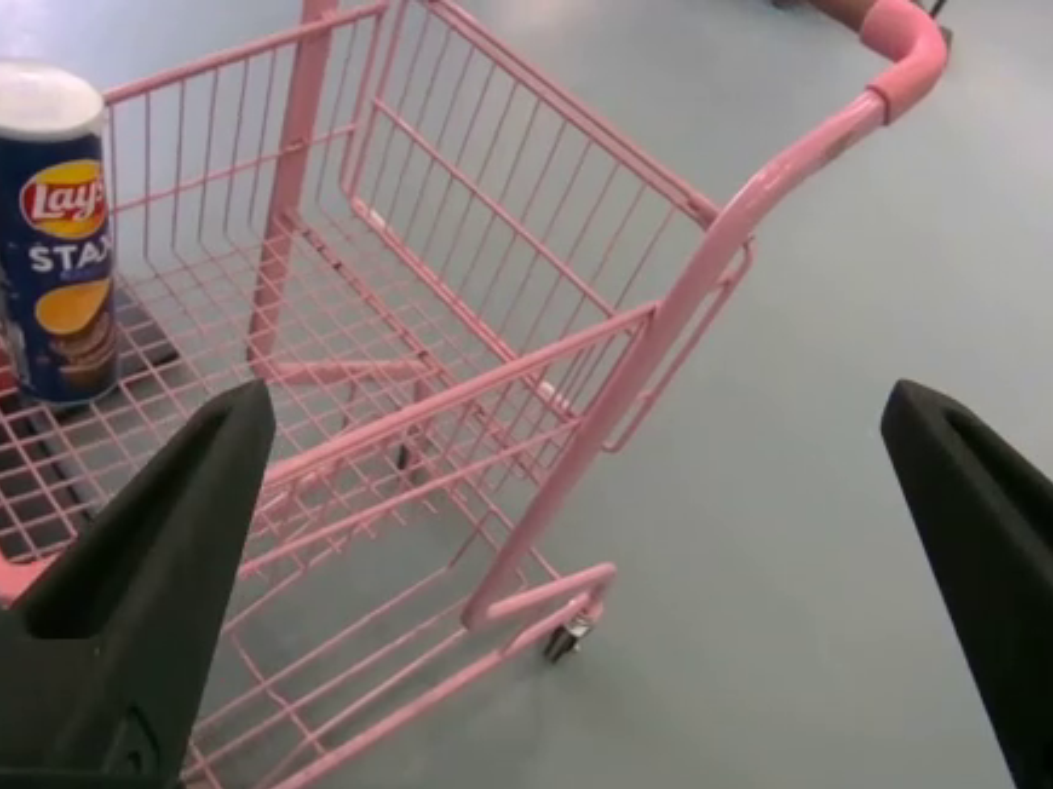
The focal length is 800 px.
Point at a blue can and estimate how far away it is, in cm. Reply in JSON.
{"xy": [30, 231], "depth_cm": 42.6}
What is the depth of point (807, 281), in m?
1.704
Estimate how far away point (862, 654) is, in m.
1.204
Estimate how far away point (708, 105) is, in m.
2.106
